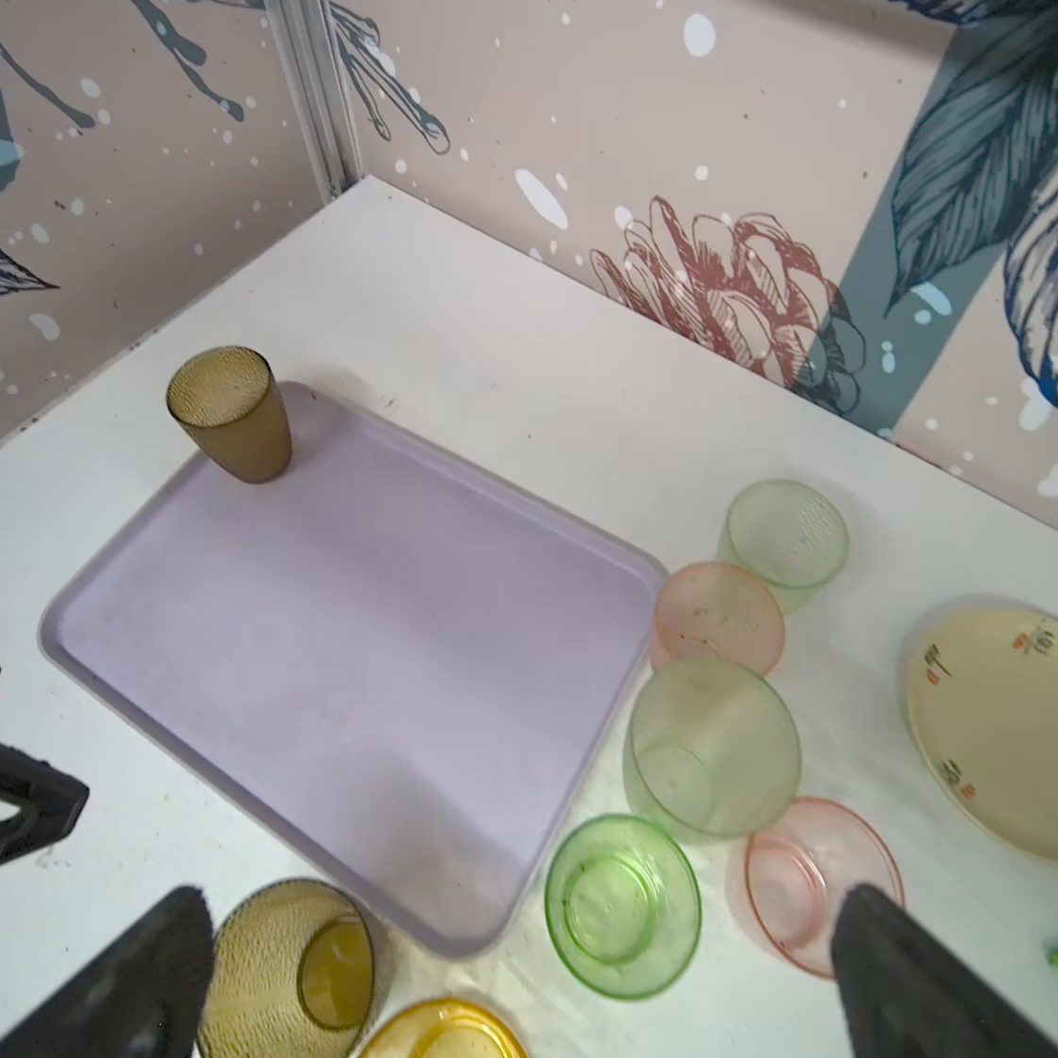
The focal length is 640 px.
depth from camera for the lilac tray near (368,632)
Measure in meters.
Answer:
Approximately 0.445 m.
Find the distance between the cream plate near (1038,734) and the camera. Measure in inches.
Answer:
I'd say 15.9 in.
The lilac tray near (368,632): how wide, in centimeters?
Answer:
That'd be about 27.3 cm.
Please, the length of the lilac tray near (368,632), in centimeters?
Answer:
38.4 cm, roughly.
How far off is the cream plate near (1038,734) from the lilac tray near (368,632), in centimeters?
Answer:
Looks like 44.2 cm.
